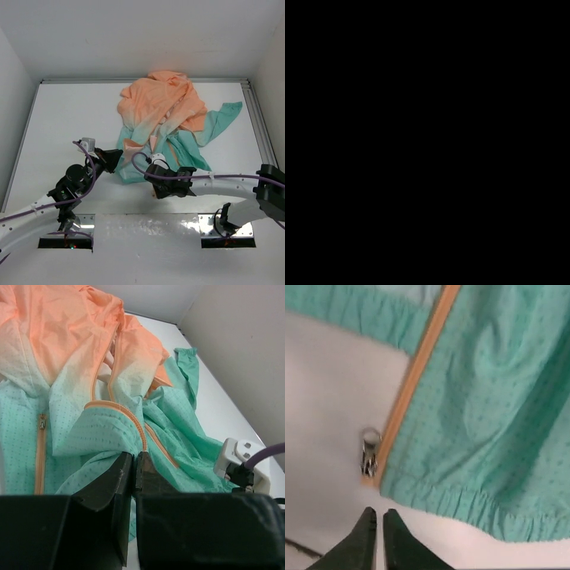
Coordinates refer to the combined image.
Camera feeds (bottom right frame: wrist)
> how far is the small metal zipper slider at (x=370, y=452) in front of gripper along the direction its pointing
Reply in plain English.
In the pointing direction, the distance still to close between the jaws and the small metal zipper slider at (x=370, y=452) is 4.2 cm.
